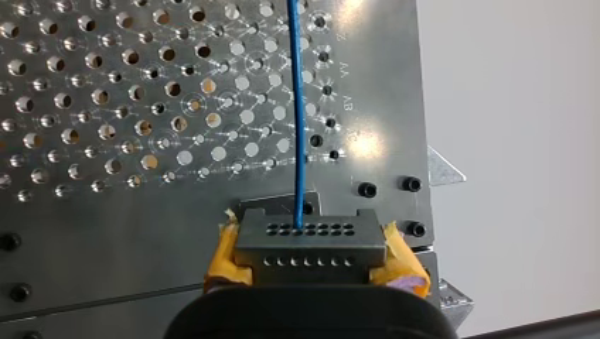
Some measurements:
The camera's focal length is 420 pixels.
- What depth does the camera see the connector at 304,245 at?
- 11.5 centimeters
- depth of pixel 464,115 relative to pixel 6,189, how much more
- 6.3 centimeters
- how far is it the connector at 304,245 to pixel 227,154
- 15.3 centimeters
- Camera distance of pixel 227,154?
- 25.7 centimeters
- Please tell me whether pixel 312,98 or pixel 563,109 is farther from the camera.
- Pixel 563,109
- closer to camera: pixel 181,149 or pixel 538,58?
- Pixel 181,149
